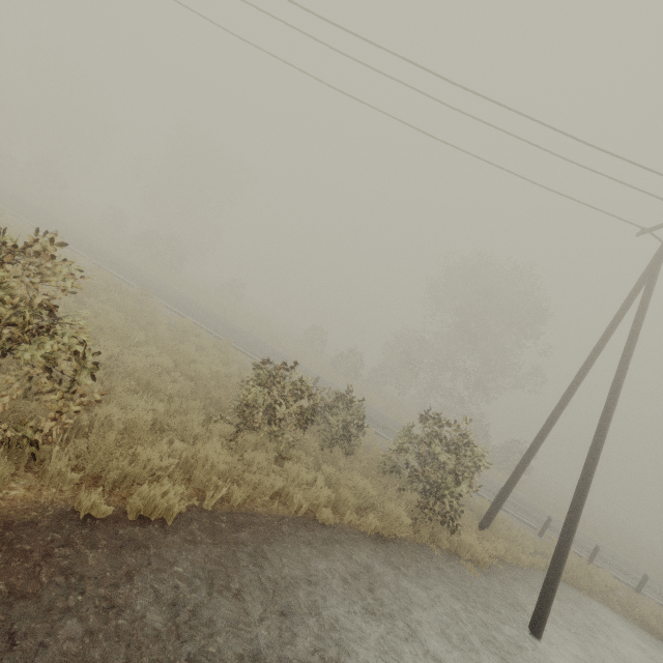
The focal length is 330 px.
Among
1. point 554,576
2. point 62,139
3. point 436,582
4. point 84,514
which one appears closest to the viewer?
point 84,514

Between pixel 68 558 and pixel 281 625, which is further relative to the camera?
pixel 281 625

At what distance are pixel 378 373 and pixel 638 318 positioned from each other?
1072 inches

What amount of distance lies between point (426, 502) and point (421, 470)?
2.75 ft

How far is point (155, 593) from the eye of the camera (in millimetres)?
3711

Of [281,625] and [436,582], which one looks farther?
[436,582]

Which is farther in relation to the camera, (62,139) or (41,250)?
(62,139)

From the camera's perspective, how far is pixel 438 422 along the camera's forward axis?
995 cm

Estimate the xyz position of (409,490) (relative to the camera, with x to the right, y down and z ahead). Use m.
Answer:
(2.29, 4.65, 9.70)

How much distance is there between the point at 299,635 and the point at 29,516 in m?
3.52

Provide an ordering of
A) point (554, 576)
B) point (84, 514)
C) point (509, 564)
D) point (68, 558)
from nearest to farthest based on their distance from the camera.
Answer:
1. point (68, 558)
2. point (84, 514)
3. point (554, 576)
4. point (509, 564)

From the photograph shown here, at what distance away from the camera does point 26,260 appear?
4.16 m

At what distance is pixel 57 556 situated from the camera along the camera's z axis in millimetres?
3477

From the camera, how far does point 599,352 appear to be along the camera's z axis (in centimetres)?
1066

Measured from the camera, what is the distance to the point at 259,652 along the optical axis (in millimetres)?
3773

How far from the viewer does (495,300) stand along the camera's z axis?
3189cm

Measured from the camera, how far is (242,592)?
14.3 ft

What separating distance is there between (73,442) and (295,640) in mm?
4094

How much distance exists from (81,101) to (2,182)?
3159cm

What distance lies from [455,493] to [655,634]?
11623 millimetres

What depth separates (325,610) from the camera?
15.9 feet

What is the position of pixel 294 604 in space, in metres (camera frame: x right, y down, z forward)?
(-0.51, 3.81, 4.63)
